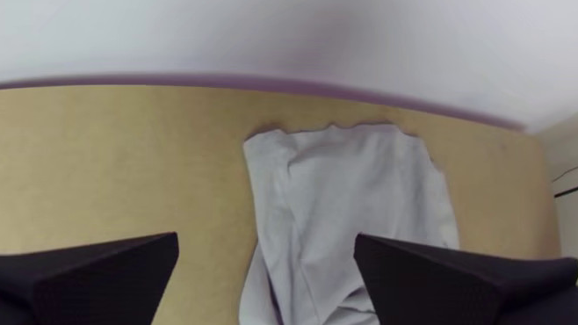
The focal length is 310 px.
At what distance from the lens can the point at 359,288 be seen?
26.2 cm

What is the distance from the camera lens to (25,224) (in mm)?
164

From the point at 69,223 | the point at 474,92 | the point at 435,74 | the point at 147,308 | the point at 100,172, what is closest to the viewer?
the point at 147,308

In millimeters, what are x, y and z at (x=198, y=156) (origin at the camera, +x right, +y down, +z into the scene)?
(-73, -5, 241)

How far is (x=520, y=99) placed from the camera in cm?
43.3

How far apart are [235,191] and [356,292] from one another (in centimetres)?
14.5

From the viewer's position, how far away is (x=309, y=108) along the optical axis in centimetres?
30.3

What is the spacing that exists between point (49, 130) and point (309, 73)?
24.8 cm

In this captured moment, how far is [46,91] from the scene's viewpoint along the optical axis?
0.646 feet

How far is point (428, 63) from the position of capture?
0.993 feet

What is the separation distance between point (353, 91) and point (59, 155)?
1.014 ft

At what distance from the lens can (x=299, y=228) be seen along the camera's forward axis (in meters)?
0.258

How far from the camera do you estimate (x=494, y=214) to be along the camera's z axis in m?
0.398

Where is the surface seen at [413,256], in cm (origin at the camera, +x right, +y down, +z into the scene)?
(3.3, 2.5, 7.3)

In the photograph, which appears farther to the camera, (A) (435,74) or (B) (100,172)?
(A) (435,74)

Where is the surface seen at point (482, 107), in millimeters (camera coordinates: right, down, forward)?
(339, -95, 446)

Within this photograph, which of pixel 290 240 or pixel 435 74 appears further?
pixel 435 74

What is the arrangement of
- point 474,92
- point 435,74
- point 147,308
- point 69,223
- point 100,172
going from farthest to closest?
point 474,92, point 435,74, point 100,172, point 69,223, point 147,308

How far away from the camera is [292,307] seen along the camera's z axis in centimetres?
23.3

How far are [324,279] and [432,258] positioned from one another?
8.00 inches

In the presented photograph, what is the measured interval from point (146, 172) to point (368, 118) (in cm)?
23.8

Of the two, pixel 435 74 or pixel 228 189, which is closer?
pixel 228 189

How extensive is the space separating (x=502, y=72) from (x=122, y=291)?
46.1 centimetres
